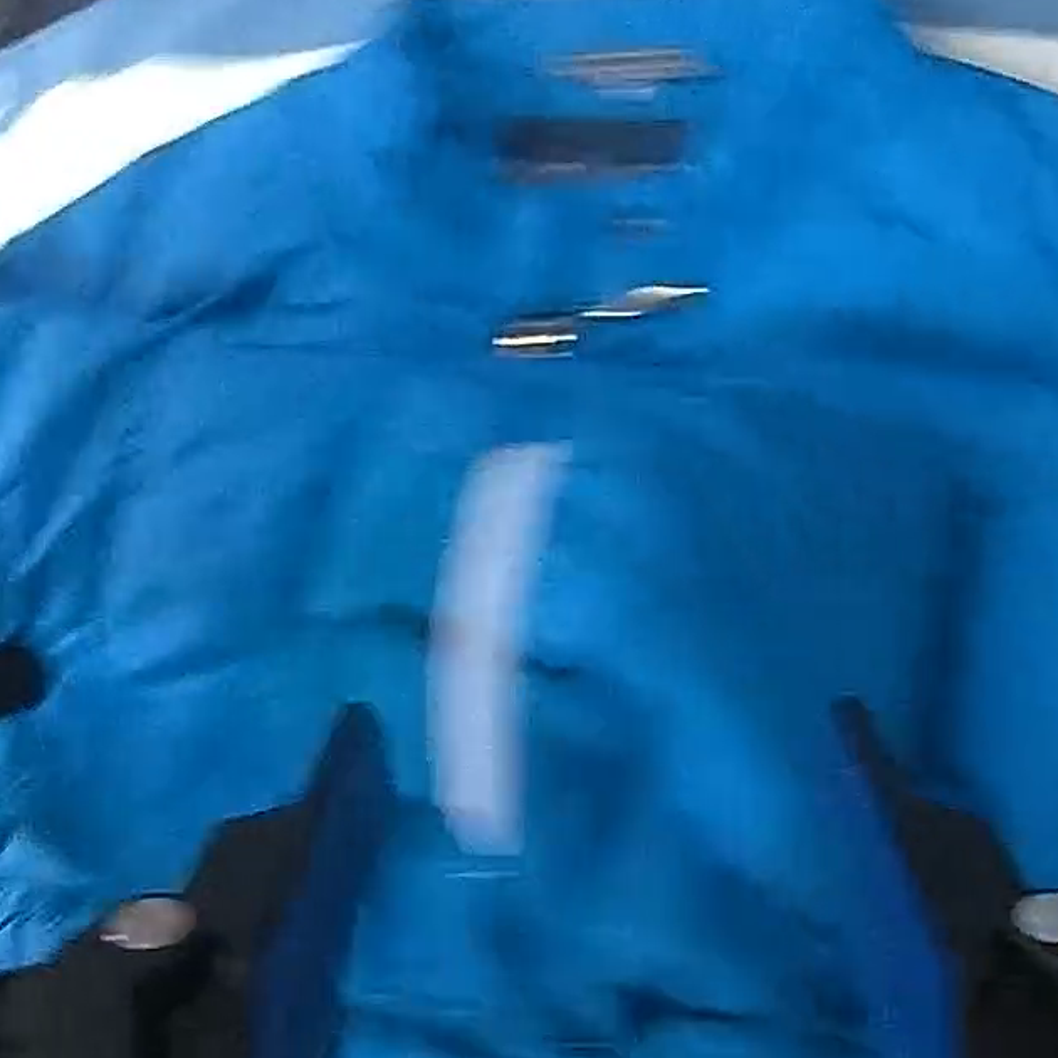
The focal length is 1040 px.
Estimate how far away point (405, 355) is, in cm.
28.0
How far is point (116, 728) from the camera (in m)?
0.259
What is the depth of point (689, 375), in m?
0.253
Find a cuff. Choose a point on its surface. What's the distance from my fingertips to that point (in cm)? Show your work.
Where the fingertips would meet: pixel (601, 738), depth ≈ 12.9 cm
Cuff: pixel (491, 638), depth ≈ 22.3 cm
Ahead = object depth - fingertip depth = 22.3 - 12.9 = 9.4 cm
Right of the fingertips ≈ -2.3 cm
Down from the fingertips ≈ 0.4 cm
Straight-line distance = sqrt(ahead^2 + right^2 + down^2) = sqrt(9.4^2 + (-2.3)^2 + 0.4^2) = 9.7 cm
